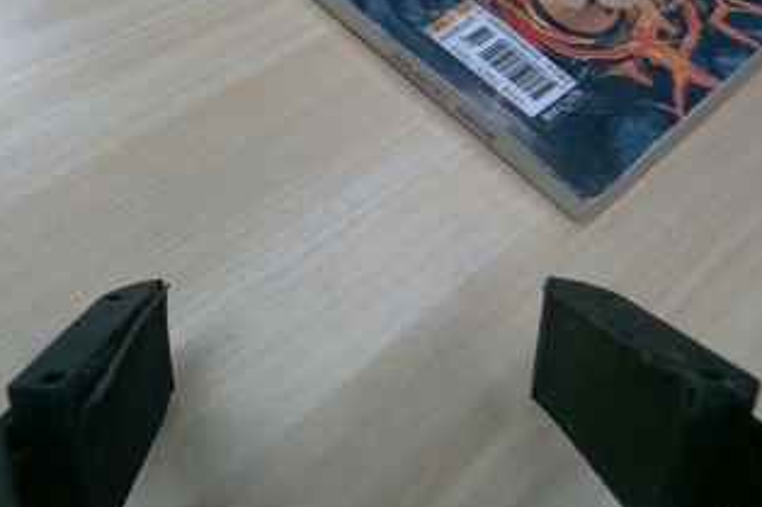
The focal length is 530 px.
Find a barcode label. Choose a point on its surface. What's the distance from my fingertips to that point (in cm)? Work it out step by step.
Where the fingertips would meet: at (358, 307), depth ~ 11.4 cm
Barcode label: at (469, 32), depth ~ 14.6 cm
Ahead = object depth - fingertip depth = 14.6 - 11.4 = 3.2 cm
Right of the fingertips ~ 3.4 cm
Down from the fingertips ~ -7.4 cm
Distance = sqrt(ahead**2 + right**2 + down**2) = sqrt(3.2**2 + 3.4**2 + (-7.4)**2) = 8.7 cm
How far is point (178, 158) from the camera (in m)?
0.134
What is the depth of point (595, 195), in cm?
12.9
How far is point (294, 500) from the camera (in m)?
0.103
